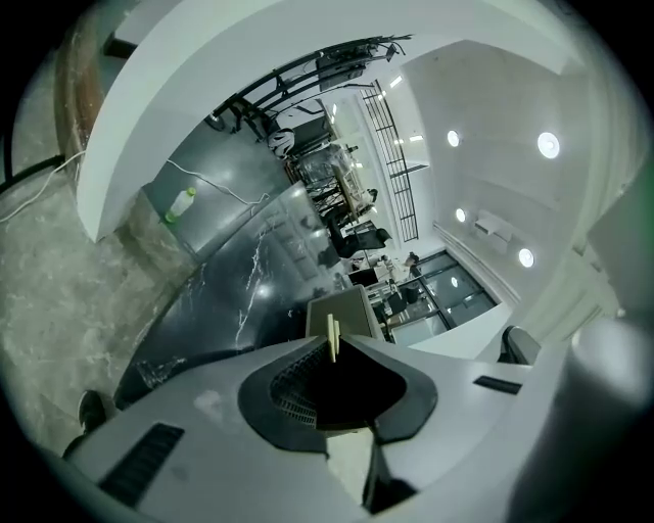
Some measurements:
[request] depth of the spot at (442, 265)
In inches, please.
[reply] Around 228.6 in.
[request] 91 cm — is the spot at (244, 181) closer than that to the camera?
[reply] No.
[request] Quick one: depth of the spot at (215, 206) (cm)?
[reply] Maybe 79.3 cm.
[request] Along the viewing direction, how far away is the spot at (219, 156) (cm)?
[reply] It's about 90.5 cm away.
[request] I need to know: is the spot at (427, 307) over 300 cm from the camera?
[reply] Yes.
